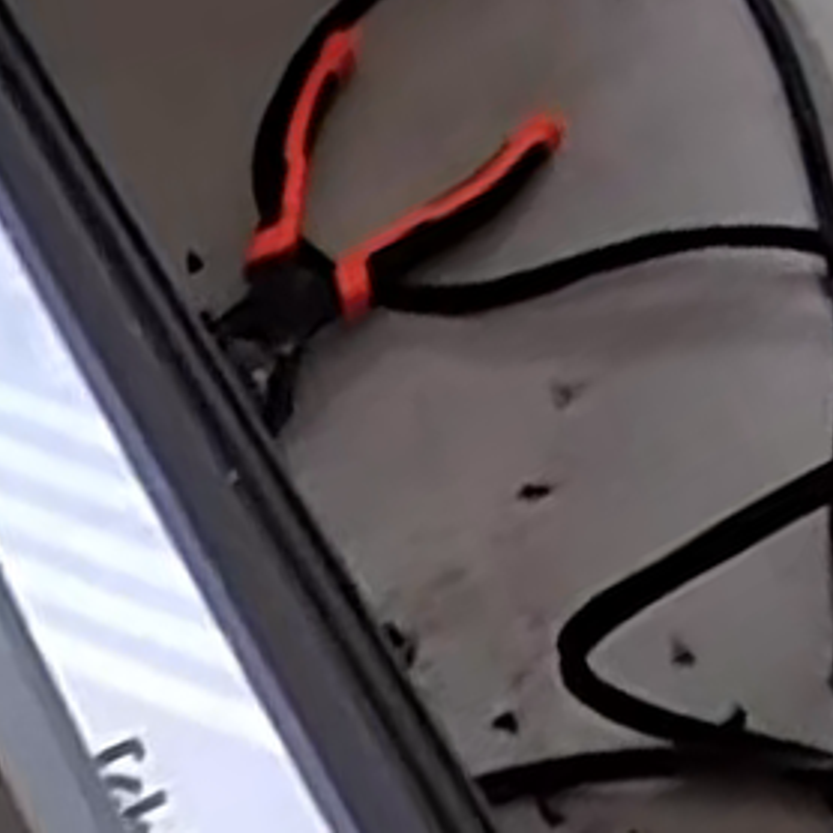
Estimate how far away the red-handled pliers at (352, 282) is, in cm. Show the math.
Edge pixels: (262, 415), (560, 118)
Actual span parallel to the image plane ≈ 15.1 cm
Span in pixels = √((560 - 262)² + (415 - 118)²) = 421 px
Focal length ≈ 2000 px
Distance from the camera = focal length · actual span / span in pixels = 2000 · 15.1 / 421 = 71.7 cm
